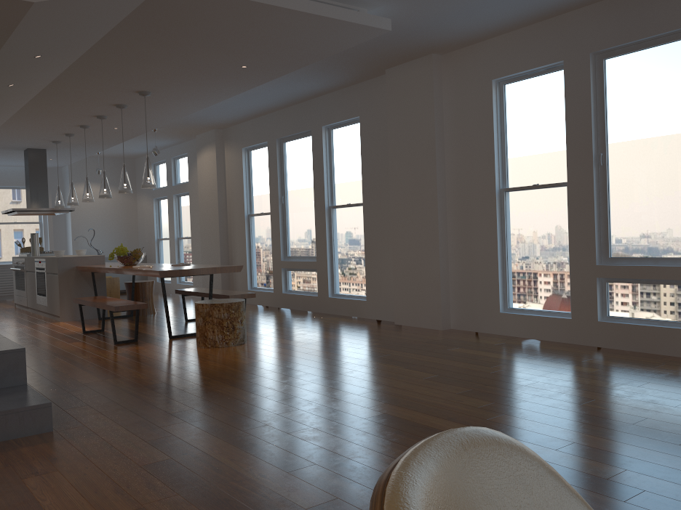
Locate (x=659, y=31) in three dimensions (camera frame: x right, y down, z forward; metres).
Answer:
(2.30, -1.61, 4.63)

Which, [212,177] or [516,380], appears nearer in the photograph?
[516,380]

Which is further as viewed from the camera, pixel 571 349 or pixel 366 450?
pixel 571 349

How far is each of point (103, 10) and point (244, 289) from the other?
19.9 feet

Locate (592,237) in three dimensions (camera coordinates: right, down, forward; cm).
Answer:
(201, -14, 513)

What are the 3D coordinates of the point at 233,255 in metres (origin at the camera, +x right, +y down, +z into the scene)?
(-1.65, 0.01, 9.99)

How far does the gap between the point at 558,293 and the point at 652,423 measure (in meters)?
2.45

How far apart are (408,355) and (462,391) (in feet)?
3.99

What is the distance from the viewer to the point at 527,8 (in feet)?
16.6

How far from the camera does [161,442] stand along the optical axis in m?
3.12

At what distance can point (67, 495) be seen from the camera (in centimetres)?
250

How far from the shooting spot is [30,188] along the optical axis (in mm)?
10088

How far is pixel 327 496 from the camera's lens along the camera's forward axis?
240cm

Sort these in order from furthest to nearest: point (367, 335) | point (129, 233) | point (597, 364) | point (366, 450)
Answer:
point (129, 233)
point (367, 335)
point (597, 364)
point (366, 450)

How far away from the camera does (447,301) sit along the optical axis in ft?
20.9

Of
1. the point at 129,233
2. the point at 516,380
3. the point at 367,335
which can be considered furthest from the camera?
the point at 129,233

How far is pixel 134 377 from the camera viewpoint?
467 cm

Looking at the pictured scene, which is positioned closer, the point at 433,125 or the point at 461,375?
the point at 461,375

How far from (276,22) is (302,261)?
4.22 m

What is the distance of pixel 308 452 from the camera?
290 cm

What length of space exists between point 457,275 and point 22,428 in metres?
4.14

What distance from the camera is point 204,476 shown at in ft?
8.69

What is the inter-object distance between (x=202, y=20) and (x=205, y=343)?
2.79 meters
